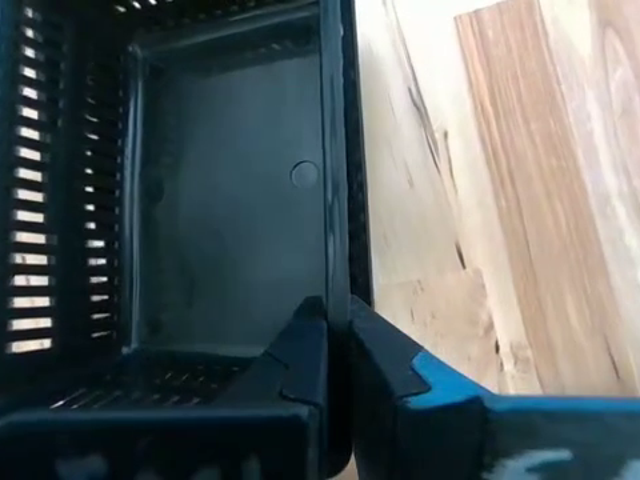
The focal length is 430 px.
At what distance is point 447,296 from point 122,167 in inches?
5.56

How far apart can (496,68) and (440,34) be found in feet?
0.088

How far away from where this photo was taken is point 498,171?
17.7 cm

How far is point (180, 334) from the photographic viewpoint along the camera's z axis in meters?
0.159

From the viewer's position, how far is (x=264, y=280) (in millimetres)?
154

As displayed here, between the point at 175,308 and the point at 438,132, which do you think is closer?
the point at 175,308

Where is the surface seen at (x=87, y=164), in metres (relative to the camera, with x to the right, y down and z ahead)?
(-0.085, -0.028, 0.152)

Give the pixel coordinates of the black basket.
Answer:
(338, 260)

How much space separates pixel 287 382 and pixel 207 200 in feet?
0.365

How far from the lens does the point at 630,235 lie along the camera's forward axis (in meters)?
0.169

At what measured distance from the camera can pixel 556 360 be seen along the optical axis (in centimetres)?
17.4

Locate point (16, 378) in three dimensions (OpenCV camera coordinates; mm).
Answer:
(-91, 41, 122)

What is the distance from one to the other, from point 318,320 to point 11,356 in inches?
3.88

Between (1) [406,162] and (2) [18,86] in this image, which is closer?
(2) [18,86]

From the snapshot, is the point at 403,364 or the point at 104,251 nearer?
the point at 403,364

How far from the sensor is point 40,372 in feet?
0.424

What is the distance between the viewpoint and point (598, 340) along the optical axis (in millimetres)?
171

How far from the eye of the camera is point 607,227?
0.170 metres
